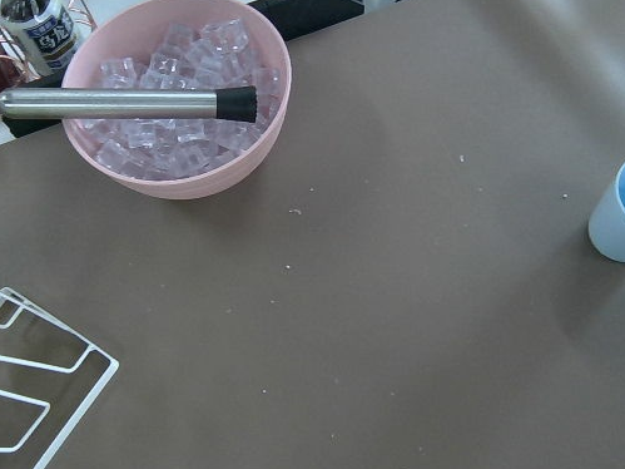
Q1. depth from camera for the point at x=475, y=420
Answer in inches. Format: JSON
A1. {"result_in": 18.2}

Q2. I'm wondering how far the point at x=519, y=78 is from the point at x=609, y=142. Answer in inches. Format: JSON
A2. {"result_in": 4.2}

Q3. In terms of distance to the camera, which is greater: the point at x=524, y=28 or the point at x=598, y=299? Format: JSON
A3. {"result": "point at x=524, y=28"}

Q4. how far between the point at x=578, y=263 and the point at x=524, y=28
Answer in inches. Format: JSON
A4. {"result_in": 10.3}

Q5. What's the 3D distance the point at x=459, y=20 to the point at x=475, y=420, in inches? Format: JSON
A5. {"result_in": 16.1}

Q6. Seen from the camera, which is farther off, the point at x=459, y=20 or the point at x=578, y=263? Format: JSON
A6. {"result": "point at x=459, y=20"}

